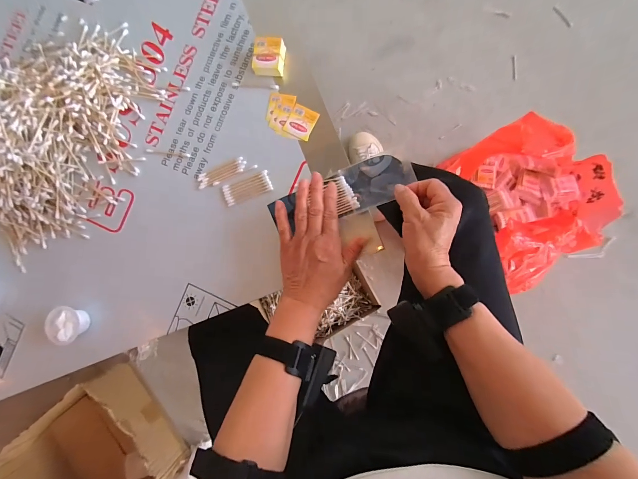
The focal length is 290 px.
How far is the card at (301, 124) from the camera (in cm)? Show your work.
Edges: (305, 106), (290, 137)
Real span ~ 5.0 cm
Span in pixels = sqrt((305 - 290)**2 + (137 - 106)**2) = 34 px
Depth = focal length * real span / span in pixels = 290 * 5.0 / 34 = 42.6 cm
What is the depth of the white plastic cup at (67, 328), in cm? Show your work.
Edges: (44, 325), (90, 324)
Real span ~ 6.9 cm
Span in pixels = sqrt((90 - 44)**2 + (325 - 324)**2) = 46 px
Depth = focal length * real span / span in pixels = 290 * 6.9 / 46 = 43.5 cm
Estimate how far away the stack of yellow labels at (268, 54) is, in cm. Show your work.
Edges: (268, 36), (268, 76)
Real span ~ 5.8 cm
Span in pixels = 76 - 36 = 40 px
Depth = focal length * real span / span in pixels = 290 * 5.8 / 40 = 42.0 cm
